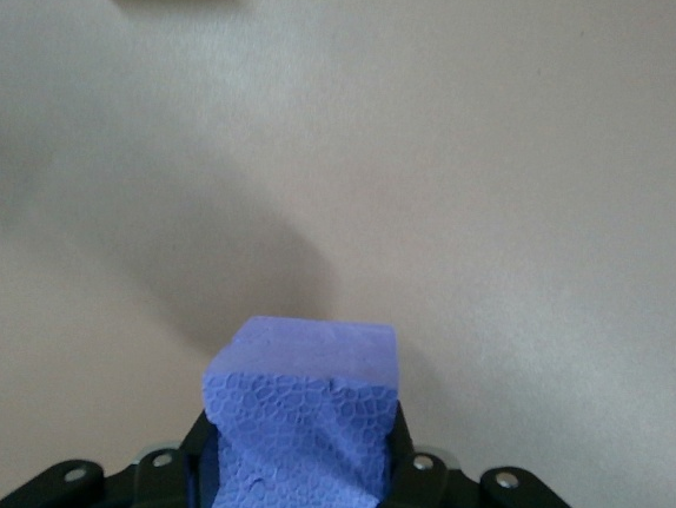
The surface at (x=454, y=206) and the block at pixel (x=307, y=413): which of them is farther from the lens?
surface at (x=454, y=206)
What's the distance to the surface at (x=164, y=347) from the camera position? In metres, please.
0.247
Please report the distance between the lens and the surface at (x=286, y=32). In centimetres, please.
22.8
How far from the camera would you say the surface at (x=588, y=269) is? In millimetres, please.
239
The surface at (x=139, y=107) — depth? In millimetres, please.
233
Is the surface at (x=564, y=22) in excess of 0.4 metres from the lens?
No.
